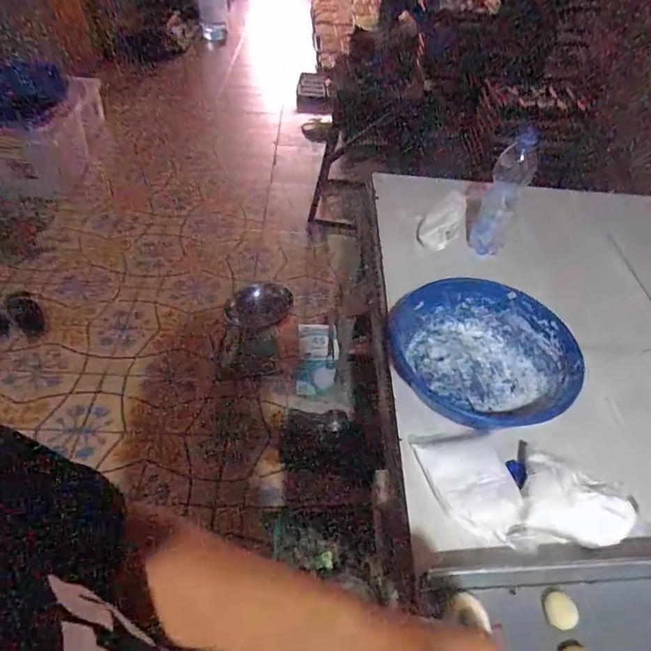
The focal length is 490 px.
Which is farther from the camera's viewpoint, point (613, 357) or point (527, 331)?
point (613, 357)

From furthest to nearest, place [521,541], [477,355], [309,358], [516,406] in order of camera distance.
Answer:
[309,358], [477,355], [516,406], [521,541]

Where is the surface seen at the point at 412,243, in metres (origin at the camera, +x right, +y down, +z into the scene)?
(0.180, -0.169, 1.012)

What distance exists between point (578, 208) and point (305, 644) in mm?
822

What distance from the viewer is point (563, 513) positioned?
1.868 ft

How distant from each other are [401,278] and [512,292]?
322mm

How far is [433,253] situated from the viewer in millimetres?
994

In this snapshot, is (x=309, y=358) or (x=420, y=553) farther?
(x=309, y=358)

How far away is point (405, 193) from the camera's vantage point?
112.8cm

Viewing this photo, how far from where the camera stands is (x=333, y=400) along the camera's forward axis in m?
1.49

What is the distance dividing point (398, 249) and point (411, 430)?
47.4 cm

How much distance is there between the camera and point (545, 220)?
0.89m

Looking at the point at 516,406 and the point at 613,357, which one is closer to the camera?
the point at 516,406

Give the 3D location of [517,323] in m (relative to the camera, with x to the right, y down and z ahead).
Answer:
(0.303, -0.003, 0.775)

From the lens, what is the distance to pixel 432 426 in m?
0.69

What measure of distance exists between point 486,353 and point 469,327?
0.05 meters

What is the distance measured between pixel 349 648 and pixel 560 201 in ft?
2.67

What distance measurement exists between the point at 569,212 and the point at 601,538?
562 mm

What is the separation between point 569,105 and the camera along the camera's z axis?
73.5 centimetres

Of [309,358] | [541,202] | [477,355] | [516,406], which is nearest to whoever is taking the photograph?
[516,406]

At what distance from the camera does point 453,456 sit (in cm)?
61.9

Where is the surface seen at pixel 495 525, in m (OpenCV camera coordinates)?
(0.197, 0.233, 0.571)

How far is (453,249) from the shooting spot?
973mm
